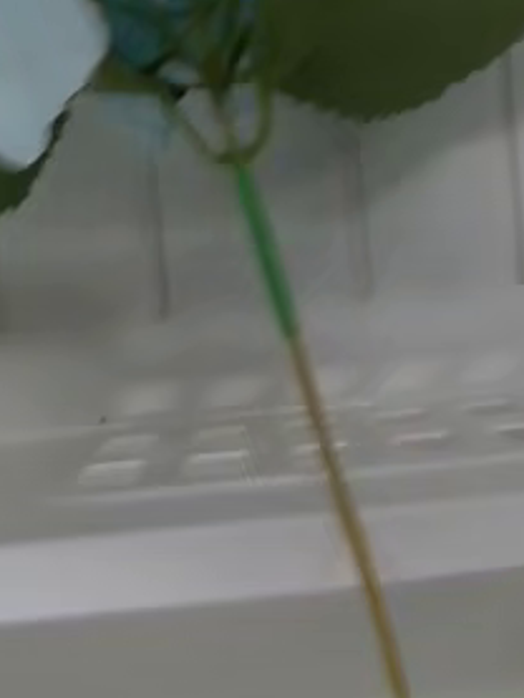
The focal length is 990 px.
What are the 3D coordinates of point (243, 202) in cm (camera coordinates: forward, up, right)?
(29.8, 4.3, -0.5)

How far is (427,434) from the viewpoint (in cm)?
26.5

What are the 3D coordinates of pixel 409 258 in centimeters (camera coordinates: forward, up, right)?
(30.0, 2.7, 4.5)

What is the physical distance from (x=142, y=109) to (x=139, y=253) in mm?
41

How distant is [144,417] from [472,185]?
0.121m

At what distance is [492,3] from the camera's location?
22.0 centimetres

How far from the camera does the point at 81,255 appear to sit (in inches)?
11.73

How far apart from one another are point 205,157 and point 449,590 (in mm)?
154

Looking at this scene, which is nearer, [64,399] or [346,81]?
[346,81]

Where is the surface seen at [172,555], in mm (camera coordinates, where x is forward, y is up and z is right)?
(188, -39, -17)

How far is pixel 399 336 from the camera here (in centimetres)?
29.9

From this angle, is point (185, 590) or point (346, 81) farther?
point (346, 81)

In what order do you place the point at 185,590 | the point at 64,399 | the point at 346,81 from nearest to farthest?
the point at 185,590, the point at 346,81, the point at 64,399

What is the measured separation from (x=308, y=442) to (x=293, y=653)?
3.22 inches

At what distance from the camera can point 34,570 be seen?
18.8cm

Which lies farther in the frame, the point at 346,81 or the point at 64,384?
the point at 64,384

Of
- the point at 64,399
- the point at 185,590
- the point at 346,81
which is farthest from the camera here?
the point at 64,399

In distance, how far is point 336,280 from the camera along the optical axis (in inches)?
11.80

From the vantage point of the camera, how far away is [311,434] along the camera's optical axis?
277mm

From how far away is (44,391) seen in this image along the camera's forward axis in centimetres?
29.6

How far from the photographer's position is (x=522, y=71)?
0.989 ft

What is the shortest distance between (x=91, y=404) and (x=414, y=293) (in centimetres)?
10.2

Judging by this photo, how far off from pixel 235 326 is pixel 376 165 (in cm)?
6.5
